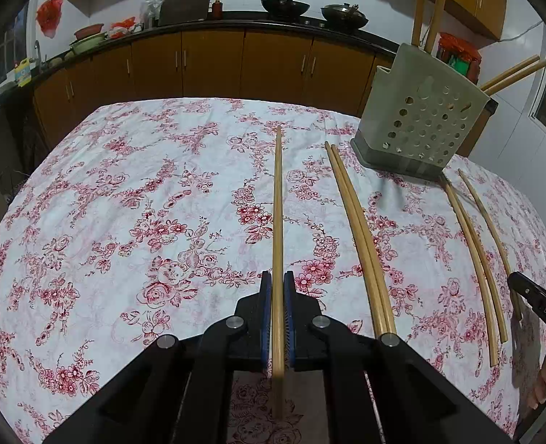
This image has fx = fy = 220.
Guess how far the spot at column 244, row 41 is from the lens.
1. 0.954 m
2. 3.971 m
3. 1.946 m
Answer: 1.
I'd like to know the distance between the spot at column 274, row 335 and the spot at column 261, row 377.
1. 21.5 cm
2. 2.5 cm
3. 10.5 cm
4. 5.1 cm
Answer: 2.
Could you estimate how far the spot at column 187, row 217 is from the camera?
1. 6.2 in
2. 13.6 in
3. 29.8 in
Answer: 1.
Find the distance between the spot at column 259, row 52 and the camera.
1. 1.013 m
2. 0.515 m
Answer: 1.
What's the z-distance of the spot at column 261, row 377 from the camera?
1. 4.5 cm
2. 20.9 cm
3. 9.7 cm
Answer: 3.
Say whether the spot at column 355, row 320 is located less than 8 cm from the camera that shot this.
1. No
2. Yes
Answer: 1.
